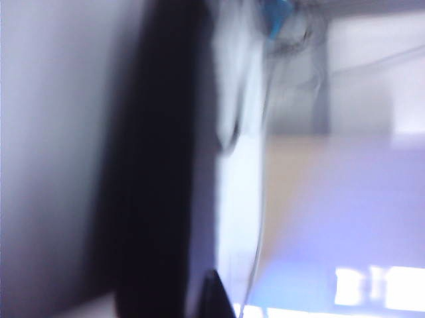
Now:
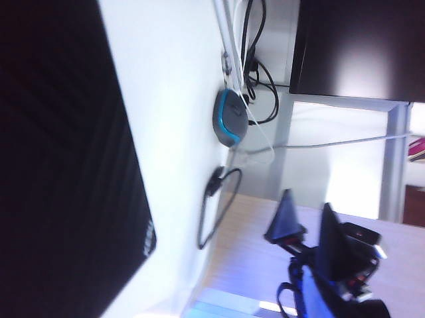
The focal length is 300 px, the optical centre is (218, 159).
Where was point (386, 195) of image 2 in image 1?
out of view
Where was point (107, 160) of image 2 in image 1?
moved
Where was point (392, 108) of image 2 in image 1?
out of view
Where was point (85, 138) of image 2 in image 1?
moved
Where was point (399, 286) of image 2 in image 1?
out of view
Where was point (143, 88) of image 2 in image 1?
out of view
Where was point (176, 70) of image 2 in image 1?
out of view
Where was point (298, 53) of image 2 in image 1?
out of view
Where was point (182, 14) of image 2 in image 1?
out of view
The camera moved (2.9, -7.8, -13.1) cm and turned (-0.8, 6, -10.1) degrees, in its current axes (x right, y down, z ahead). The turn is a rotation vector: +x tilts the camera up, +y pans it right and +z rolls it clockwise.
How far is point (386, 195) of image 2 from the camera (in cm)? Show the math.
Same point in image 1: out of view, so can't triangulate
Estimated depth ≈ 71.5 cm
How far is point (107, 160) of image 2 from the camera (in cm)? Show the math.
Same point in image 1: it moved, so can't triangulate
Estimated depth ≈ 15.1 cm
